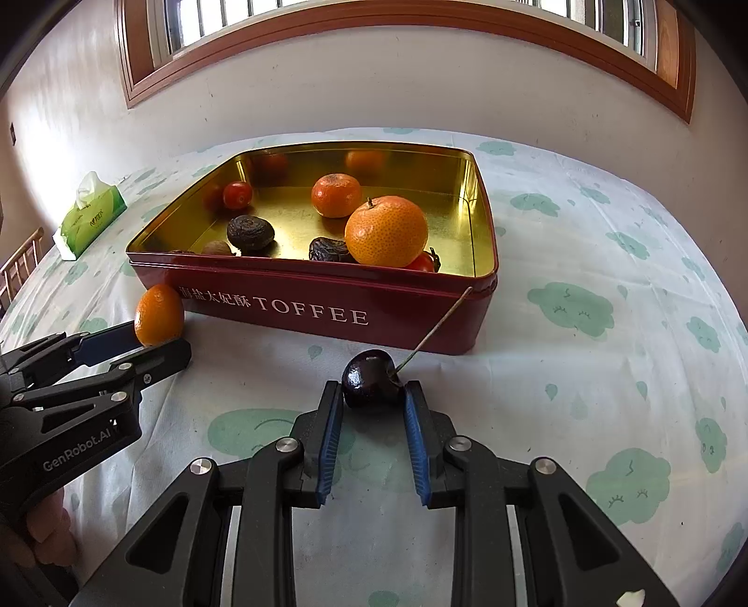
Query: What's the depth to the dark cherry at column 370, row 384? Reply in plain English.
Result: About 4.4 inches from the camera.
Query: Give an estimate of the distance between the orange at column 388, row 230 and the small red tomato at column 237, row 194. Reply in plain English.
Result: It's about 7.6 inches.
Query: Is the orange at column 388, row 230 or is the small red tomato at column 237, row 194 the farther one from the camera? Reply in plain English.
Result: It would be the small red tomato.
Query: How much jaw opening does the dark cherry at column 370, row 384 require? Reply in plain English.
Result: Just about 0.9 inches.
